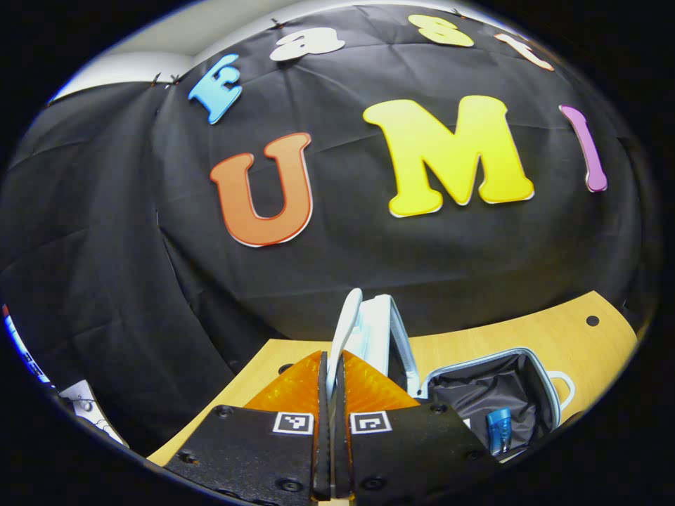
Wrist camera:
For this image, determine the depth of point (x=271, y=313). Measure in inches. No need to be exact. 23
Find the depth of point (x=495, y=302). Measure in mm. 422
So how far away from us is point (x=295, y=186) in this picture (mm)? 468
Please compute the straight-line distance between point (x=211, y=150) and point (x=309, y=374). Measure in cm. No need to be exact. 67
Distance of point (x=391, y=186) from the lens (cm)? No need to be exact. 42
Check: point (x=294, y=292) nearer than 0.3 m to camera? No
